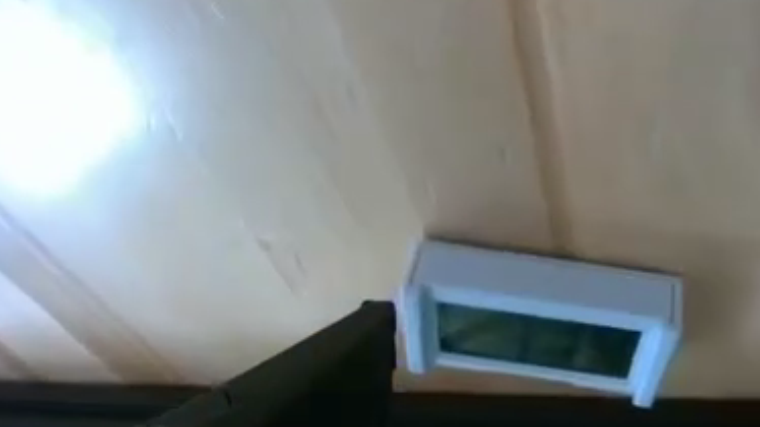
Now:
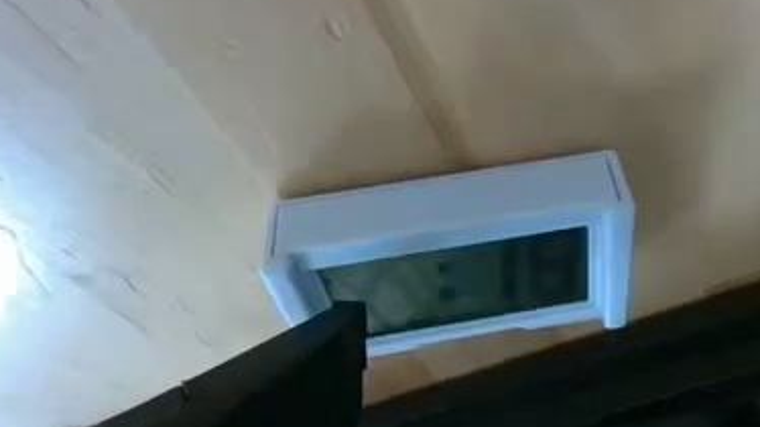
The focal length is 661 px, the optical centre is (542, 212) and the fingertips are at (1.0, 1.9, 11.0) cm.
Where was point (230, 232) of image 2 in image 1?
[379, 250]
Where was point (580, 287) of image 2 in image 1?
[623, 369]
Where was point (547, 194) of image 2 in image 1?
[621, 299]
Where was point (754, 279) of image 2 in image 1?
out of view
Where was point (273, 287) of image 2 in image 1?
[404, 305]
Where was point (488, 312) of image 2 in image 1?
[549, 363]
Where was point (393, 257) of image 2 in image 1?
[495, 309]
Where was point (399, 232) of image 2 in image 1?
[505, 294]
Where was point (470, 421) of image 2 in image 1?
out of view
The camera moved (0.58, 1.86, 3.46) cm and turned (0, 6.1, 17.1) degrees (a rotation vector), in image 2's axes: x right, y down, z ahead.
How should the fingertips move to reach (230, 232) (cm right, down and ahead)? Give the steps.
In image 1: (379, 250)
Lens distortion: small
Corrected for the turn = (379, 250) rotated by (0, -6.1, -17.1) degrees = (322, 310)
Disparity in x = 322 - 230 = 92 px
Pixels from centre = 322 - 542 = -220 px
Depth = (focal length * move right - pixels from centre * move ahead) / disparity = (661 * 0.58 - (-220) * 3.46) / 92 = (383.38 - (-761.2)) / 92 = 1144.58 / 92 = 12.4 cm
Right of the camera = (x - centre x) * depth / focal length = (230 - 542) * 12.4 / 661 = -5.9 cm
Down from the camera = (y - centre y) * depth / focal length = (232 - 212) * 12.4 / 661 = 0.4 cm
From the fingertips = (right, down, depth) - fingertips = (-5.9, 0.4, 12.4) - (1.0, 1.9, 11.0) = (-6.9, -1.5, 1.4) cm
Between the fingers? no
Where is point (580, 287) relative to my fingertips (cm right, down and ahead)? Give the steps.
In image 1: (623, 369)
Lens distortion: small
Corrected for the turn = (623, 369) rotated by (0, -6.1, -17.1) degrees = (595, 347)
Disparity in y = 347 - 287 = 60 px
Pixels from centre = 347 - 212 = 135 px
Depth = (focal length * move down - pixels from centre * move ahead) / disparity = (661 * 1.86 - 135 * 3.46) / 60 = (1229.46 - 467.1) / 60 = 762.36 / 60 = 12.7 cm
Right of the camera = (x - centre x) * depth / focal length = (580 - 542) * 12.7 / 661 = 0.7 cm
Down from the camera = (y - centre y) * depth / focal length = (287 - 212) * 12.7 / 661 = 1.4 cm
From the fingertips = (right, down, depth) - fingertips = (0.7, 1.4, 12.7) - (1.0, 1.9, 11.0) = (-0.3, -0.5, 1.7) cm
Between the fingers? no
